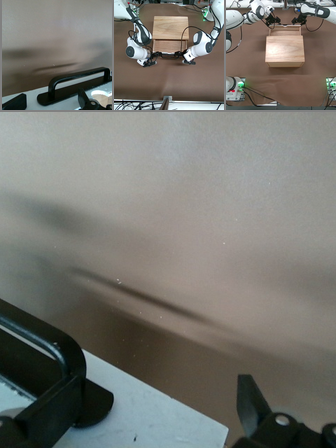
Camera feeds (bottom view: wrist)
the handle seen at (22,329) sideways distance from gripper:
71 millimetres to the left
